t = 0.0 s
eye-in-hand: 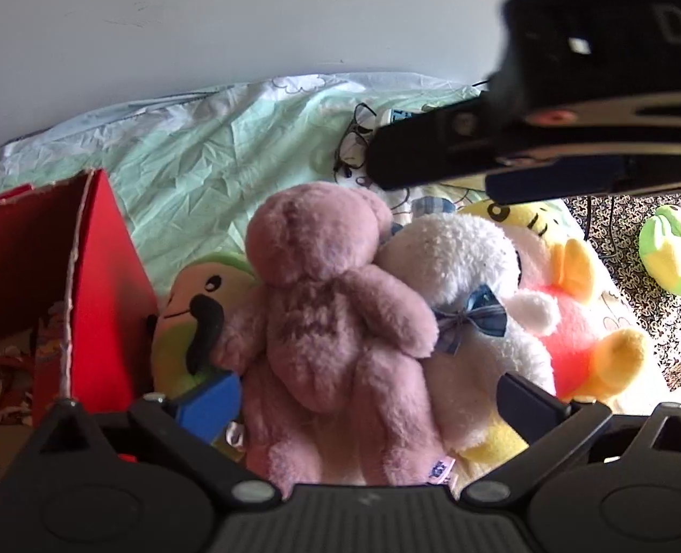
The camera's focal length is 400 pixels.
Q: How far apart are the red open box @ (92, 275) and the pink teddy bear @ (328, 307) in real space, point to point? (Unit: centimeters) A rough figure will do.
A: approximately 11 cm
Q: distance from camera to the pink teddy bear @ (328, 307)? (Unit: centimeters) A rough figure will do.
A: approximately 17 cm
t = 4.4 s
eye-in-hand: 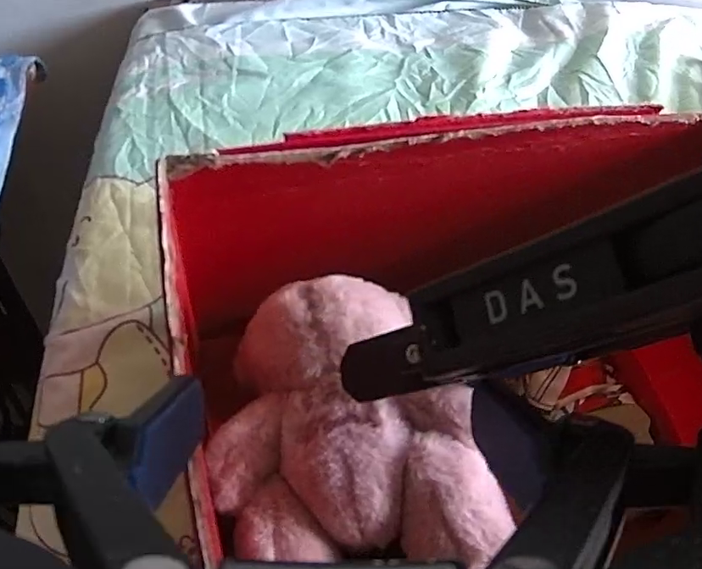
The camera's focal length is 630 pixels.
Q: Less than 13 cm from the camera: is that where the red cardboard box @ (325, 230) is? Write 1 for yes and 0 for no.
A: 0
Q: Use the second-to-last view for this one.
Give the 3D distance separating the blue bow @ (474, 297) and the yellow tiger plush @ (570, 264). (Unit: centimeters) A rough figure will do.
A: approximately 9 cm
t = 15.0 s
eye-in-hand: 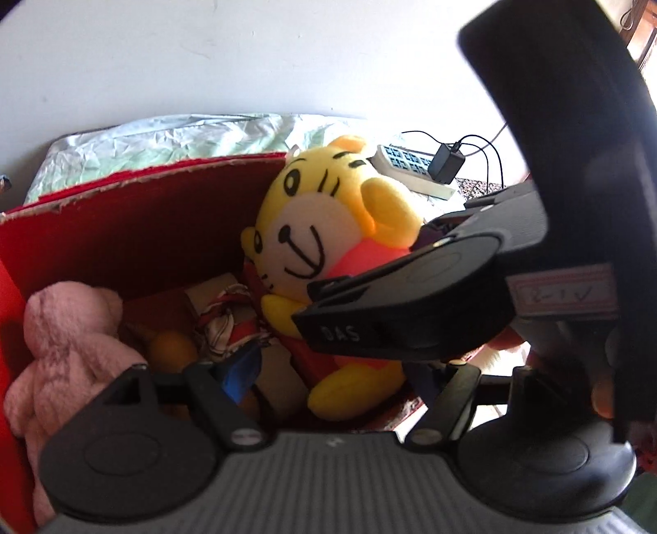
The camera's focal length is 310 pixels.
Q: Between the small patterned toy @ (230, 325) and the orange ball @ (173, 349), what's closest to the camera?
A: the orange ball
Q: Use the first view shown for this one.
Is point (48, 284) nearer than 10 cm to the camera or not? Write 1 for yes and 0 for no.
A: 0
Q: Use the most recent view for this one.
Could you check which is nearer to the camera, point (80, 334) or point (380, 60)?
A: point (80, 334)
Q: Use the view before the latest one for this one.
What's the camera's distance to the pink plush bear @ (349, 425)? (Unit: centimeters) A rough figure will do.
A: approximately 20 cm
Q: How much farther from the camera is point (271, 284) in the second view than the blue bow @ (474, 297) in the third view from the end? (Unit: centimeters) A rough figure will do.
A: 12 cm
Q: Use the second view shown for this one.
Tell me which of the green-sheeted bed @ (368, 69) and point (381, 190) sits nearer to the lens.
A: point (381, 190)
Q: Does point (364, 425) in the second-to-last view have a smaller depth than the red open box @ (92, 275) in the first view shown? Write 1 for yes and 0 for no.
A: 0
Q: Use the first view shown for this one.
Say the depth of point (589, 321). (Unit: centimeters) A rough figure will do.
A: approximately 20 cm
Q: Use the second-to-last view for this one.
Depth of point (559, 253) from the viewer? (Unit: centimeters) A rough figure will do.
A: approximately 9 cm
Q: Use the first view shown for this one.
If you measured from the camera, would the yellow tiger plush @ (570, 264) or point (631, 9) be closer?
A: point (631, 9)
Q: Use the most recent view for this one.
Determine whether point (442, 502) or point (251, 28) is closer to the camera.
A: point (442, 502)
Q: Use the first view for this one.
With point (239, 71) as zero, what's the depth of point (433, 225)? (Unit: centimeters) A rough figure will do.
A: approximately -30 cm
